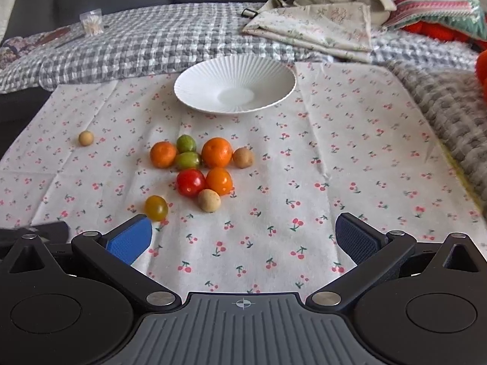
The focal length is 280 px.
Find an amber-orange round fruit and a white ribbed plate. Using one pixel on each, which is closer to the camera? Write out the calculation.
Amber-orange round fruit: at (217, 152), depth ≈ 36.6 cm
White ribbed plate: at (238, 83), depth ≈ 54.4 cm
Comparison: 36.6 < 54.4
Closer to the camera: amber-orange round fruit
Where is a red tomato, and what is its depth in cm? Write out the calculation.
Location: (190, 181)
Edge pixels: (176, 182), (205, 182)
Size in the image = 205 − 176 = 29 px
Real size ≈ 3.6 cm
Distance from the camera = focal length × real size ÷ size in the image = 280 × 3.6 ÷ 29 = 34.8 cm
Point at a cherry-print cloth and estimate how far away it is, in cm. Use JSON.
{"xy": [350, 143], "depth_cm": 40.7}
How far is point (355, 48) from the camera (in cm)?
58.1
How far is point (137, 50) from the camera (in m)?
0.610
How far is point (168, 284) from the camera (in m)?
0.255
